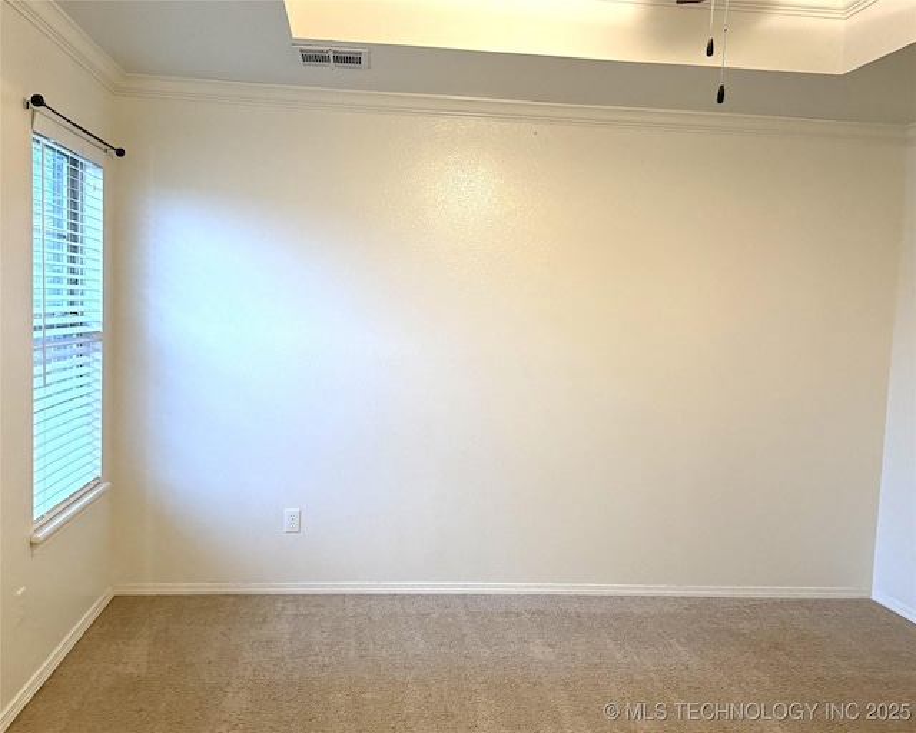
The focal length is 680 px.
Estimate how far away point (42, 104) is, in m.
2.528
